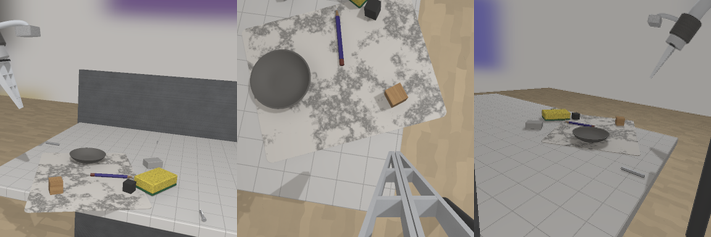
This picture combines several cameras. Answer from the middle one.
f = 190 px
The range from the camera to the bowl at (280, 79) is 401 mm.
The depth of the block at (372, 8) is 373 mm.
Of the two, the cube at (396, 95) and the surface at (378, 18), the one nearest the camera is the cube at (396, 95).
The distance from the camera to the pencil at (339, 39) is 391 mm.
